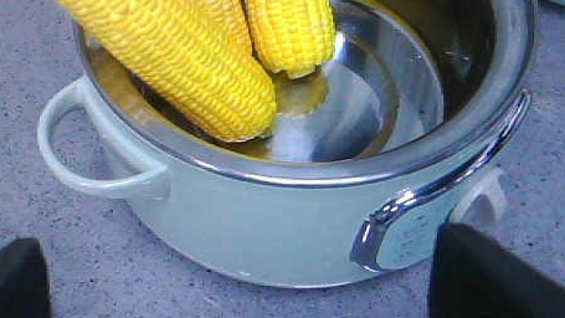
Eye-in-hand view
Query: if the pot located at (335, 201) stays where it is, does the gripper have to go left to line up with it? (Y/N)
Result: N
Query: Toward which side of the frame must the corn be moved to get to the pot located at (335, 201)? Say left or right.
Result: right
